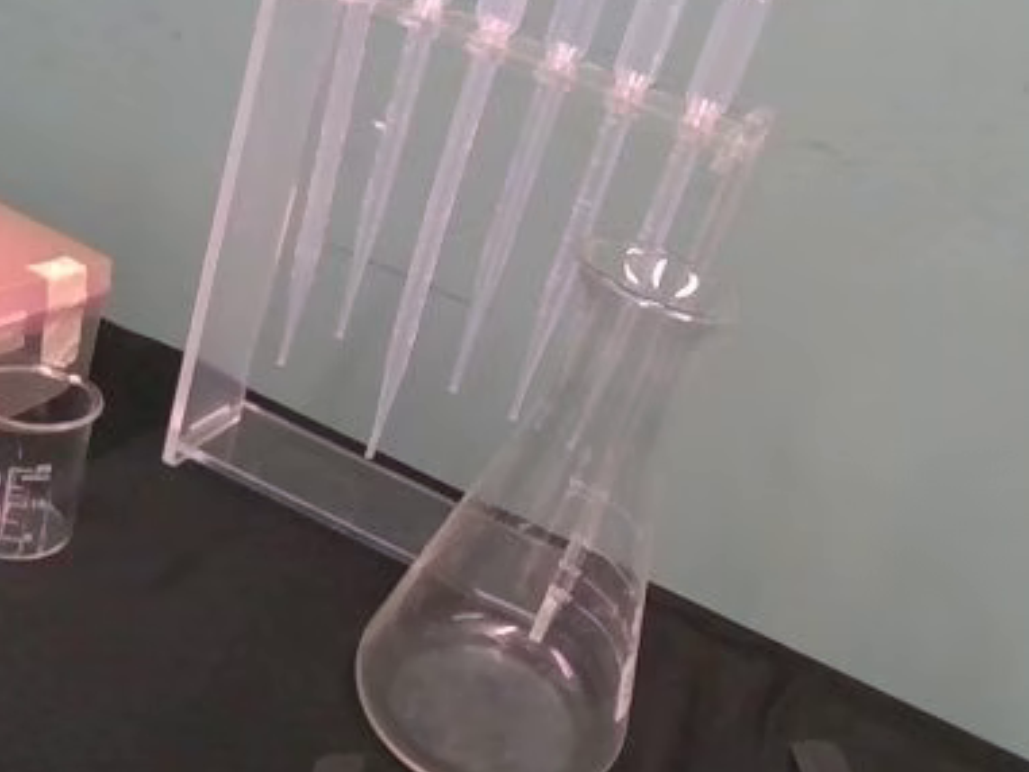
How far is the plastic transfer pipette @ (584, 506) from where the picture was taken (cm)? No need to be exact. 29
